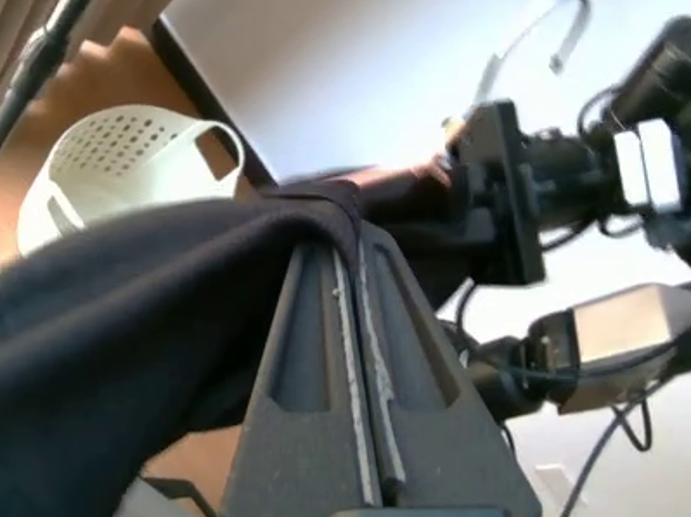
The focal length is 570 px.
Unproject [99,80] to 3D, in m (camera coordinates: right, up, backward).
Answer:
(-0.667, 0.484, -1.473)

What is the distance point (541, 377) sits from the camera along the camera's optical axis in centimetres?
56.7

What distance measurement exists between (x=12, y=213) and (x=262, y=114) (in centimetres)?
70.4

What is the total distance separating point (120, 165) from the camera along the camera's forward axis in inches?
50.54

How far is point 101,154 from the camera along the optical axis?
4.049 feet

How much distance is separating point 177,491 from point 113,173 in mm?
745

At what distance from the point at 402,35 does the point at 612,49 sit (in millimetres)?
433

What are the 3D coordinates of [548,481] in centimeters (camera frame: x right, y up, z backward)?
(62.9, -69.9, -179.0)

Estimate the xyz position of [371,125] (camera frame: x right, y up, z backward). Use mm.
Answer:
(62, 342, -1452)

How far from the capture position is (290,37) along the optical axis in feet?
4.67

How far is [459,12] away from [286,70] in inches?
18.63

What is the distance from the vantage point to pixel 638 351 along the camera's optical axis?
0.50m

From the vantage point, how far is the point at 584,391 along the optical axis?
55.6 cm

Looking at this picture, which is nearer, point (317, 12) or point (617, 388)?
point (617, 388)

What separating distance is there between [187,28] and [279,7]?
31.9cm

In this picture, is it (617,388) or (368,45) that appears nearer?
(617,388)

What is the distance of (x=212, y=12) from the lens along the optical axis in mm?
1487

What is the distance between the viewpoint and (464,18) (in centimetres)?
122.3

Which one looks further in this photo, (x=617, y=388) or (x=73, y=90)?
(x=73, y=90)

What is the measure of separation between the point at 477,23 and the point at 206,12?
72.8 cm

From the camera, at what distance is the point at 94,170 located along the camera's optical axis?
1.28 m
